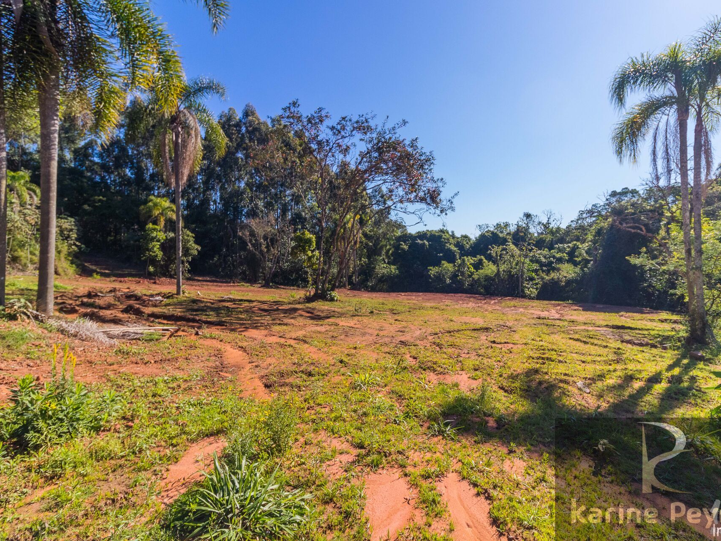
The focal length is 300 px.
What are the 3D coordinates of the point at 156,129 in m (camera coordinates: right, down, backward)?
(-8.50, -5.90, -12.95)

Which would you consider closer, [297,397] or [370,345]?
[297,397]

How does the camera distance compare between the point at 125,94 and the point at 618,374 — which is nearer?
the point at 618,374

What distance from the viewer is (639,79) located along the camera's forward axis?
24.7 ft

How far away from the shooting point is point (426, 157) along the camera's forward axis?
1325 cm

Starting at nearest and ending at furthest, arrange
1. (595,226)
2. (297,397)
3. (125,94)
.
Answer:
(297,397) → (125,94) → (595,226)

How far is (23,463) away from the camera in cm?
260

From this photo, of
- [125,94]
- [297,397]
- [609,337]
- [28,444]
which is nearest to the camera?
[28,444]

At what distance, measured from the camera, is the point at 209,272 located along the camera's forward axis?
2912cm

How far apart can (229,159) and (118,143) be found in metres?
14.4

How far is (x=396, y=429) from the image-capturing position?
11.4ft

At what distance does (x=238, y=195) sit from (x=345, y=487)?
96.3ft

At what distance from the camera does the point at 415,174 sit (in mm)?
13122

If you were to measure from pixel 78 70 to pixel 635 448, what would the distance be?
11.1m

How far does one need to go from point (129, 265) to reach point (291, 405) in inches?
1203

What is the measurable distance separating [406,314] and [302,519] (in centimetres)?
1078

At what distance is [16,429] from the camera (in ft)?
9.27

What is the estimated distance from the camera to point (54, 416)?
9.79 feet

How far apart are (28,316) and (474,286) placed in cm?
2613

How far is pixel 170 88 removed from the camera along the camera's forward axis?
684cm

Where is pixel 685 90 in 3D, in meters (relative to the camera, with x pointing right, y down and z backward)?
(7.89, -4.35, -7.12)

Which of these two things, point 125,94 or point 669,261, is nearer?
point 125,94

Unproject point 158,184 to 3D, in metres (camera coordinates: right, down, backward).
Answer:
(-21.96, -9.36, -33.79)
